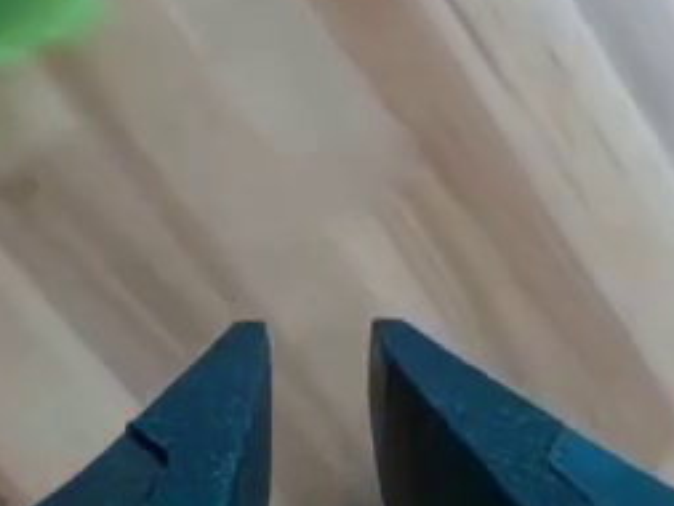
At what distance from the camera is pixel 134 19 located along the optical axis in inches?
10.61

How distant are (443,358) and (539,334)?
26.3cm

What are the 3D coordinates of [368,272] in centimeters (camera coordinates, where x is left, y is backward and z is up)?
(-1.0, -31.4, -0.7)

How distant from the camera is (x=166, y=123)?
27.8 centimetres

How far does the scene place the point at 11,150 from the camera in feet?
0.84

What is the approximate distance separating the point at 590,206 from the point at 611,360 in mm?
64

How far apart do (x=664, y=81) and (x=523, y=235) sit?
9.1 centimetres

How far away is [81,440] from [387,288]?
119 millimetres

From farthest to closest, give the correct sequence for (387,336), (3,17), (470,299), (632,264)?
(632,264), (470,299), (3,17), (387,336)

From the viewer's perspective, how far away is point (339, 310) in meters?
0.31

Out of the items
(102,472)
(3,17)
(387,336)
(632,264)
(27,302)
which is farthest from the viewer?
(632,264)

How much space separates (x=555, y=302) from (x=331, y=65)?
0.428ft

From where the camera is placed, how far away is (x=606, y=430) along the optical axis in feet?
1.20

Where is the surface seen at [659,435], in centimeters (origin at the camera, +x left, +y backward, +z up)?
(-13.2, -37.9, -7.5)

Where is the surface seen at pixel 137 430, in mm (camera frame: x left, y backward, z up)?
(17, -74, -15)

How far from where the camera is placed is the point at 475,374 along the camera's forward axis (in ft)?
0.30

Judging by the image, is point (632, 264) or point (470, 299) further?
point (632, 264)

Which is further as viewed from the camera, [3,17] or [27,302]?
[27,302]

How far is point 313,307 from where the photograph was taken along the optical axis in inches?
12.05

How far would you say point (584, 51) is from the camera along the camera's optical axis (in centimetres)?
34.6

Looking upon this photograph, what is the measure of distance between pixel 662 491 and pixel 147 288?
229 millimetres

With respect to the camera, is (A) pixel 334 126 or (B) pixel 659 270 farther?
(B) pixel 659 270

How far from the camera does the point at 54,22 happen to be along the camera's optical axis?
0.23m
